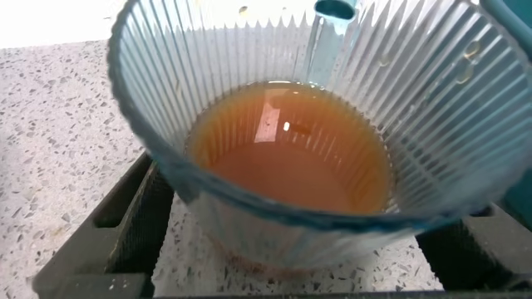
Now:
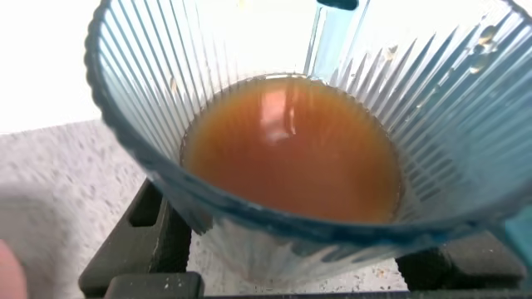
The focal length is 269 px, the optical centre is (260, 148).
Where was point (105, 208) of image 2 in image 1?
[47, 147]
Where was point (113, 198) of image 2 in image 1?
[60, 136]
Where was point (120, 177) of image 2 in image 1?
[72, 112]
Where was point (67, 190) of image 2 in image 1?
out of view
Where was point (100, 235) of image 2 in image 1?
[36, 180]
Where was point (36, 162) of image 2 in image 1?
out of view
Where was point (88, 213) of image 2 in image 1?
[23, 152]
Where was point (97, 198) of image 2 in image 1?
[38, 135]
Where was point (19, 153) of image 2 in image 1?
out of view
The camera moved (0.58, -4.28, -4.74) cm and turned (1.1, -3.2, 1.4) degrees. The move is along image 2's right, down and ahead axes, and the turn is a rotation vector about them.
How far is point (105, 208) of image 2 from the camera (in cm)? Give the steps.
Same point in image 1: (47, 147)
Lens distortion: small
Without the rotation = (47, 147) rotated by (-1.1, 3.2, -1.4) degrees = (70, 157)
Parallax in y = 157 - 208 = -51 px
Pixels from centre = 157 - 148 = 9 px
Depth = (focal length × move down - pixels from centre × move ahead) / parallax = (269 × (-4.28) - 9 × (-4.74)) / (-51) = (-1151.32 - (-42.66)) / (-51) = -1108.66 / (-51) = 21.7 cm
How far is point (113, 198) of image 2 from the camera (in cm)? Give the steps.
Same point in image 1: (60, 136)
Lens distortion: small
Without the rotation = (60, 136) rotated by (-1.1, 3.2, -1.4) degrees = (82, 146)
Parallax in y = 146 - 198 = -52 px
Pixels from centre = 146 - 148 = -2 px
Depth = (focal length × move down - pixels from centre × move ahead) / parallax = (269 × (-4.28) - (-2) × (-4.74)) / (-52) = (-1151.32 - 9.48) / (-52) = -1160.8 / (-52) = 22.3 cm
